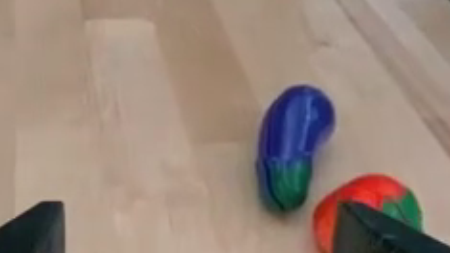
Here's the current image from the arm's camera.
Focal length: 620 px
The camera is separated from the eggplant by 0.314 meters.
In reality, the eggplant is 0.030 meters wide.
